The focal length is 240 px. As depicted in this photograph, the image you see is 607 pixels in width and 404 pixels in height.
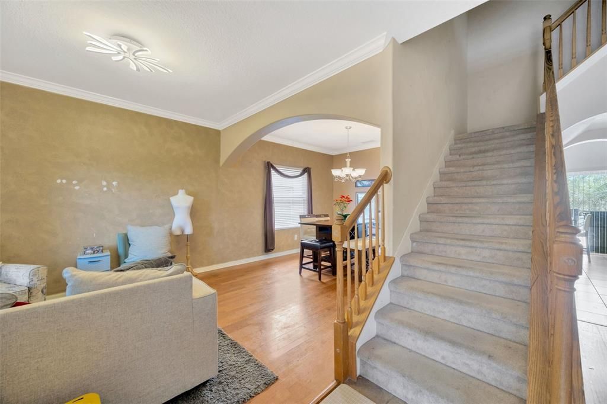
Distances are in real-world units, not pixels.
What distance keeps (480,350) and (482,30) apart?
5120 mm

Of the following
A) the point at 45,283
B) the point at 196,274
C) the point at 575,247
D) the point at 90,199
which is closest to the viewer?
the point at 575,247

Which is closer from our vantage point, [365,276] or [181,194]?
[365,276]

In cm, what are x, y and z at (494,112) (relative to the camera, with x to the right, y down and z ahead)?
(320, -151, 397)

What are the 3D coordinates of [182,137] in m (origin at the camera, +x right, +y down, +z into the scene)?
(-2.05, -1.09, 4.02)

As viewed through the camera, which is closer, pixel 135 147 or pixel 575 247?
pixel 575 247

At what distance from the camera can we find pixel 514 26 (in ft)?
12.5

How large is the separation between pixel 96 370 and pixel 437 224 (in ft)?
9.35

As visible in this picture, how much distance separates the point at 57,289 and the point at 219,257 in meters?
2.13

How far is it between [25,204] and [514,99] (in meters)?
6.97

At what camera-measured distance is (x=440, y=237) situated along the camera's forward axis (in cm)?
225

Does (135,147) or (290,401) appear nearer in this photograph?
(290,401)

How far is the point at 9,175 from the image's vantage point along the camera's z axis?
2723 millimetres

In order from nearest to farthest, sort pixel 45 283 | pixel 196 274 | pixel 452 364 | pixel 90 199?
pixel 452 364 → pixel 45 283 → pixel 90 199 → pixel 196 274

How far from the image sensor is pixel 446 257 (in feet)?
7.11

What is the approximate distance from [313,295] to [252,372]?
1.49 m

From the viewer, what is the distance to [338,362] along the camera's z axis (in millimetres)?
1678

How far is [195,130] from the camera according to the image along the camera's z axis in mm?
4172

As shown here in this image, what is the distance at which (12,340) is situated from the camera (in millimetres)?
1051

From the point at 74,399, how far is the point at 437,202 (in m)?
3.12

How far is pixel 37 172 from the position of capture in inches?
113

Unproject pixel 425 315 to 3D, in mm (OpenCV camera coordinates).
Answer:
(947, 883, 1839)

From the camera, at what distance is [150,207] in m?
3.69
